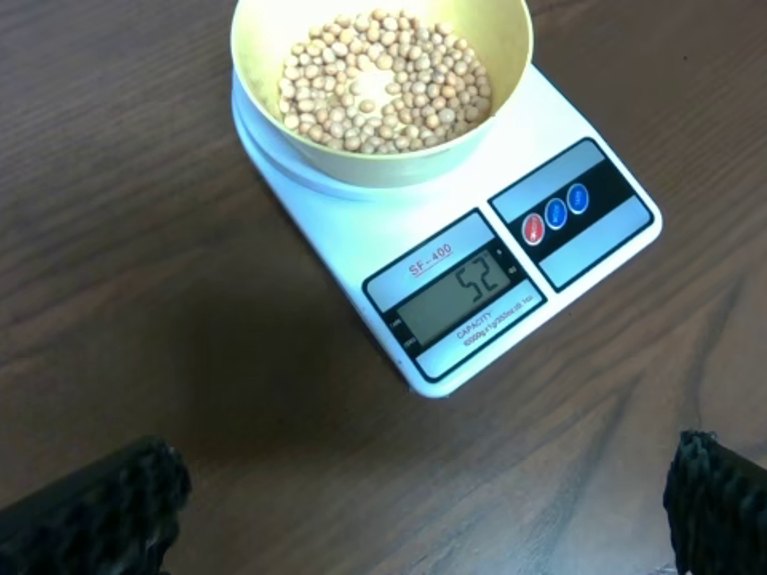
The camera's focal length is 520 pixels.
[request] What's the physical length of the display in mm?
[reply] 51
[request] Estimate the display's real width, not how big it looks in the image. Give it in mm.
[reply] 20
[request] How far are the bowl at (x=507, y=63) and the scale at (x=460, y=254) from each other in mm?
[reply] 86
